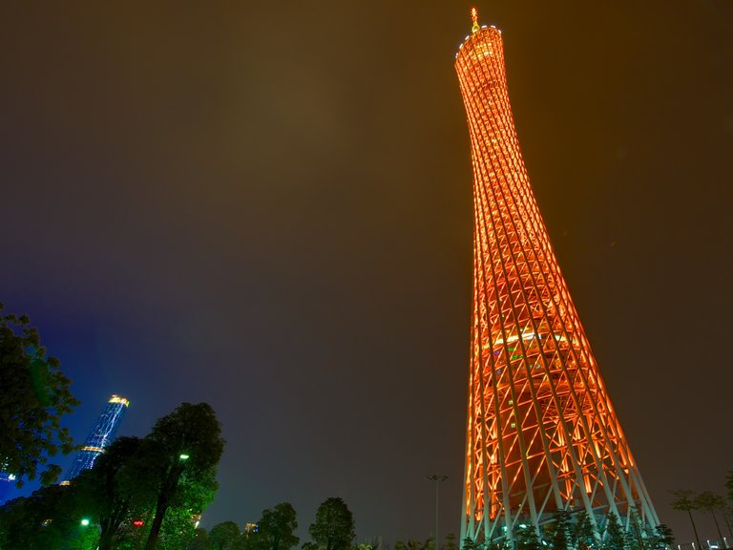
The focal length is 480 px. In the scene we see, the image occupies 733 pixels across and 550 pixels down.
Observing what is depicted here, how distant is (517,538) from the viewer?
61.7 feet

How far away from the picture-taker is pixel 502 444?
21.8 meters

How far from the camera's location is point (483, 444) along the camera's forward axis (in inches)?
892

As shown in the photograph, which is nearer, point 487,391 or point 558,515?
point 558,515

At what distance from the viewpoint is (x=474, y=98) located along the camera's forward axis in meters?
35.6

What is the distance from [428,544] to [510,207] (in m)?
28.6

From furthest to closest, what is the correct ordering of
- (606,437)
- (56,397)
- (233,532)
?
(233,532)
(606,437)
(56,397)

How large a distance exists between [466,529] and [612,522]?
6907mm

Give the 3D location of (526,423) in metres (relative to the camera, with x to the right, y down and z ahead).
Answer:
(9.06, 8.32, 26.36)

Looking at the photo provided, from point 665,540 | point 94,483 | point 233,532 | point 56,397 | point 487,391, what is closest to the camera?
point 56,397

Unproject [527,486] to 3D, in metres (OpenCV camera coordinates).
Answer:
(6.61, 8.60, 19.11)

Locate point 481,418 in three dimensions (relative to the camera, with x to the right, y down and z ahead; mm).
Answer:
(5791, 7114, 23496)

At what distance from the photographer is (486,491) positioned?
70.5 ft

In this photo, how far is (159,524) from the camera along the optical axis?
2330 cm

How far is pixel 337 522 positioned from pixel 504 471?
18637mm

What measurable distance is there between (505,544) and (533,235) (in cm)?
1590

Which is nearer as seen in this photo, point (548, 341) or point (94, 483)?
point (548, 341)

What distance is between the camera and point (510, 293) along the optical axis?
25.0 m

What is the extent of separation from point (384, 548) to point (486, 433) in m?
60.2

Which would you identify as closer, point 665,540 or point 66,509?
point 665,540

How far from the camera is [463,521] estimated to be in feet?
72.6

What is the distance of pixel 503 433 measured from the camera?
23.9 m

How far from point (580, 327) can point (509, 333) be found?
3.80 m
